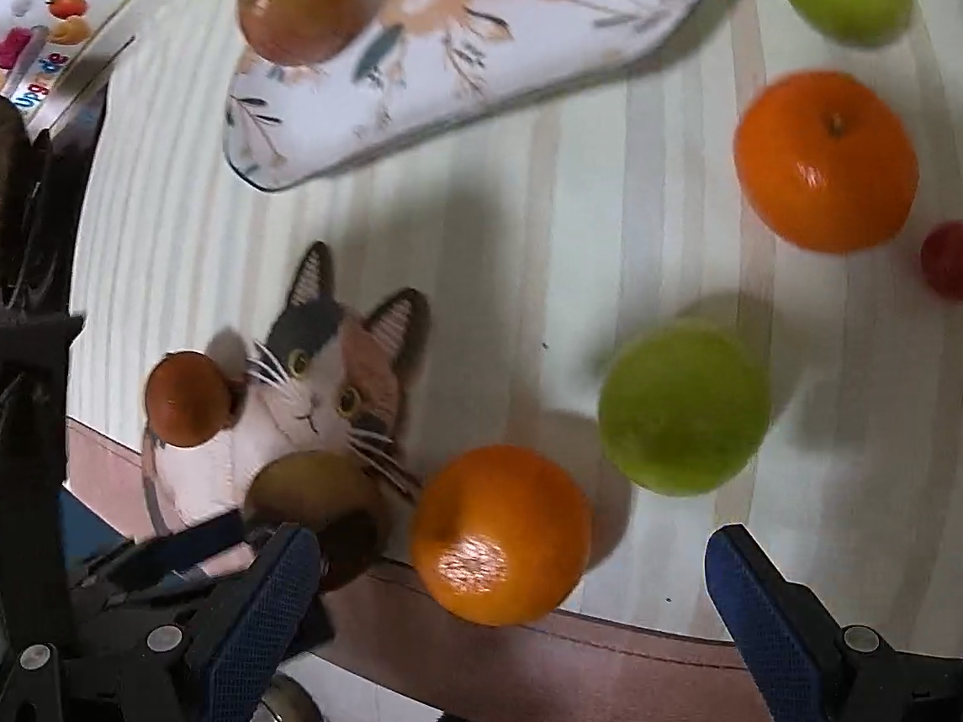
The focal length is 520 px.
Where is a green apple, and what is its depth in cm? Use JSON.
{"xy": [684, 405], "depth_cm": 13.1}
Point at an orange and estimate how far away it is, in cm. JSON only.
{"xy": [824, 159], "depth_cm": 12.0}
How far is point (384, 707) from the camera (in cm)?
126.7
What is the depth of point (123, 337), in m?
0.351
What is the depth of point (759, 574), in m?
0.088
